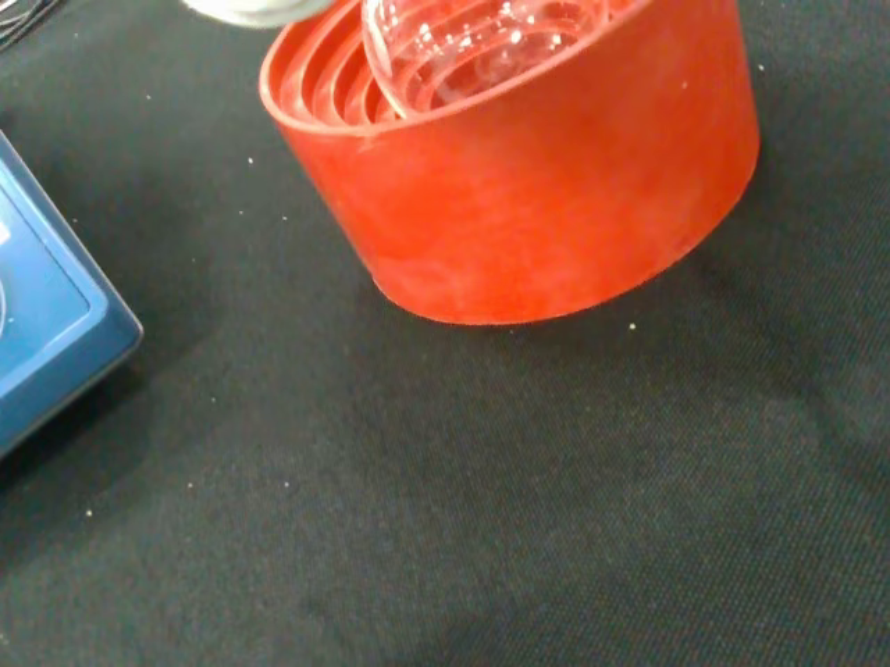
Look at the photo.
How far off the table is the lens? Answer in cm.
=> 11.9
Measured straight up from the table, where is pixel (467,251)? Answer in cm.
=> 2.2
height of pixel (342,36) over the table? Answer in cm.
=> 4.1
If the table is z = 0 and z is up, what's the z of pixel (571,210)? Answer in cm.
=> 2.5
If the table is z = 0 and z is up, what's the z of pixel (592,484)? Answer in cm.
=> 0.0
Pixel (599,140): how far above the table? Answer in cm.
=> 3.5
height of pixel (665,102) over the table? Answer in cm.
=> 3.3
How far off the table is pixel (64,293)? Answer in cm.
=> 2.9
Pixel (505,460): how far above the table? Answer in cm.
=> 0.0
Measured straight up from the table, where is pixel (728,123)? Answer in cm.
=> 1.8
